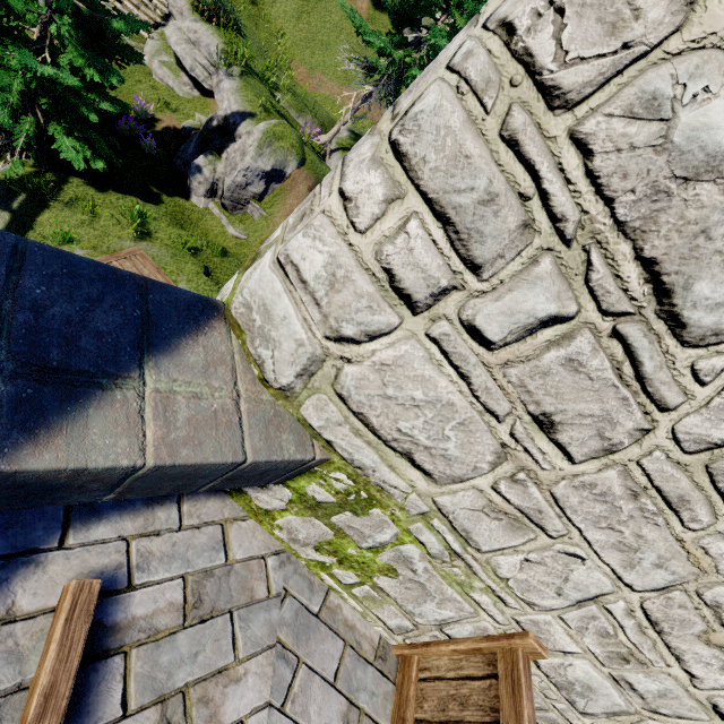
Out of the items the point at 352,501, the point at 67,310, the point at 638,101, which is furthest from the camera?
the point at 352,501

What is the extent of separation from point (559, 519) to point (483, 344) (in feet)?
3.69

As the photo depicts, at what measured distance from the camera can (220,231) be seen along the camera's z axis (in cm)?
1173

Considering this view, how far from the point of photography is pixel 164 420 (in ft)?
4.98

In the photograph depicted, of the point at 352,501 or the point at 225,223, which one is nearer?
the point at 352,501

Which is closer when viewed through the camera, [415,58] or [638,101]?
[638,101]

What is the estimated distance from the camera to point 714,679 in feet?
7.36

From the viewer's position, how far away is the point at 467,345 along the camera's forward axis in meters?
1.58

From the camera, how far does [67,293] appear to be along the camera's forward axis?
147 centimetres

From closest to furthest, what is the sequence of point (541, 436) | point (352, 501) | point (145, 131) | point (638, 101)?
1. point (638, 101)
2. point (541, 436)
3. point (352, 501)
4. point (145, 131)

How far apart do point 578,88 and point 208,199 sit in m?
12.6

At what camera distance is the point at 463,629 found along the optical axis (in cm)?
271

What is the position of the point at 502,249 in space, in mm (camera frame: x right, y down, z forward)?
(528, -422, 1357)

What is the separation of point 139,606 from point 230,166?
460 inches

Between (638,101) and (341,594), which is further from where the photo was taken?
(341,594)

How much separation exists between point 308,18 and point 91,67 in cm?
1530

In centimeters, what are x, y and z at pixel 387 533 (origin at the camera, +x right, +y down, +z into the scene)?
(17, 113, 238)

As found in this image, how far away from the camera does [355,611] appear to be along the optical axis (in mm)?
2998

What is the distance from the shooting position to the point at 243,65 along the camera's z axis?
12.3 meters

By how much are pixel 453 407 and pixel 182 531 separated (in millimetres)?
1902

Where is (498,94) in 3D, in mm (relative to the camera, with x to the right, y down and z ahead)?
(463, -909, 1229)

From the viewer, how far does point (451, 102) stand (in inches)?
51.3

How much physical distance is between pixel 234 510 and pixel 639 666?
2.91 meters
